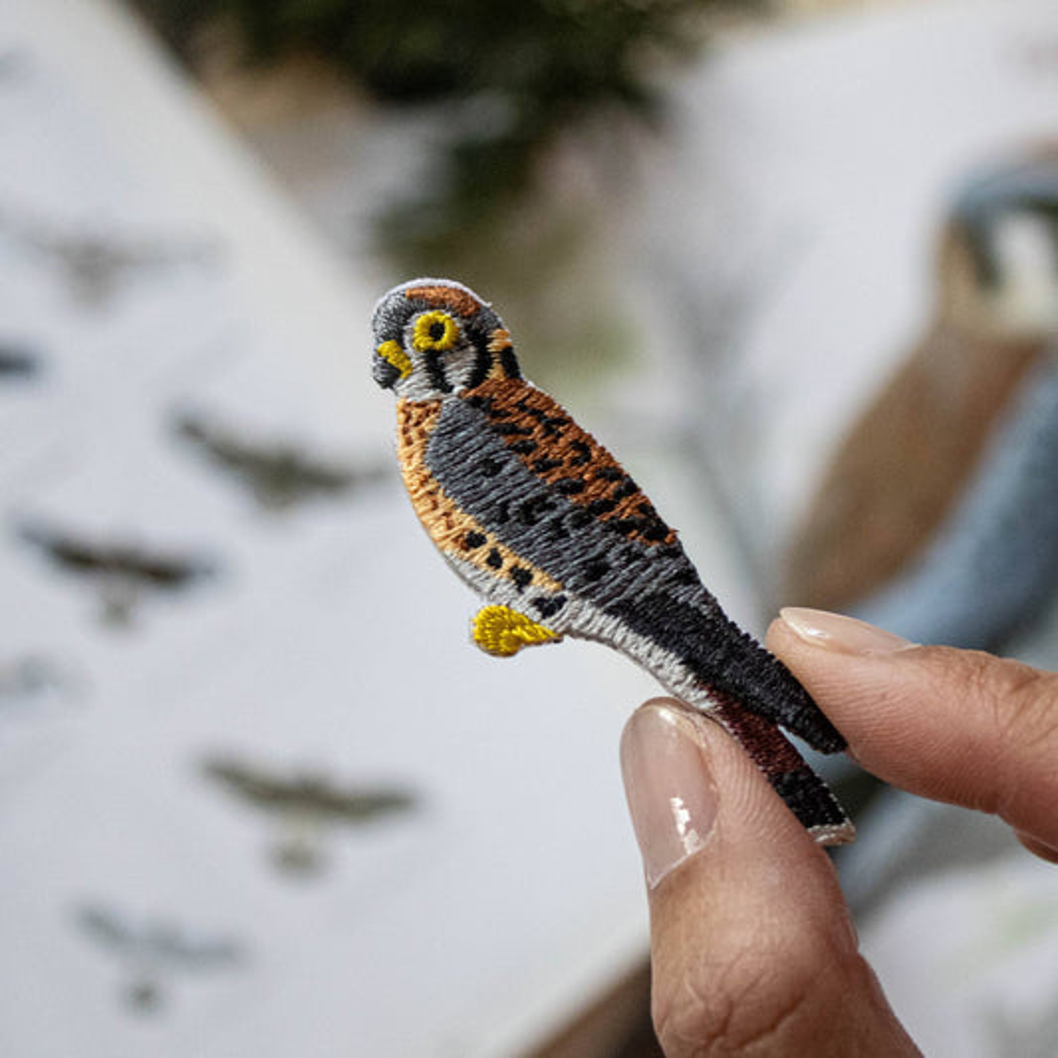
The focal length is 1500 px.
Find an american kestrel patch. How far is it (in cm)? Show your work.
Location: (572, 534)
Edges: (374, 316), (850, 840)
Size in the image = √((850 − 374)² + (840 − 316)²) = 708 px
Real size ≈ 5.4 cm
Depth = focal length × real size ÷ size in the image = 1500 × 5.4 ÷ 708 = 11.4 cm
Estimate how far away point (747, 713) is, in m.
0.12
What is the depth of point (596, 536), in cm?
11.4
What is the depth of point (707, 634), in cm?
11.5
